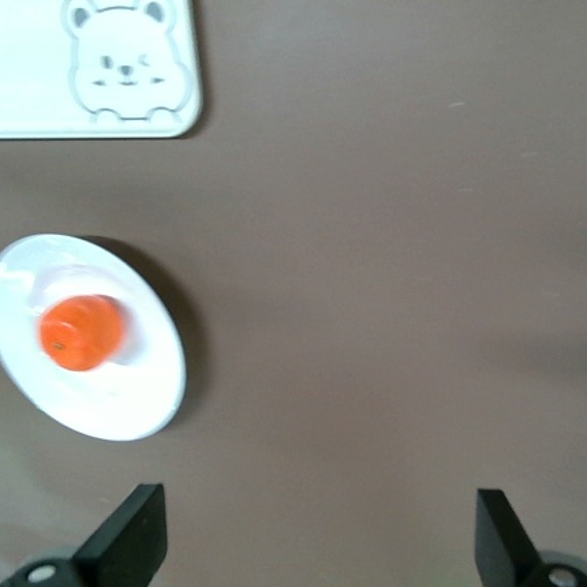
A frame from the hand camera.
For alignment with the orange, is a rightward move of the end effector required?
no
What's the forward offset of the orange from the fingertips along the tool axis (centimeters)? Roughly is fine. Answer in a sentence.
That'd be 33 centimetres.
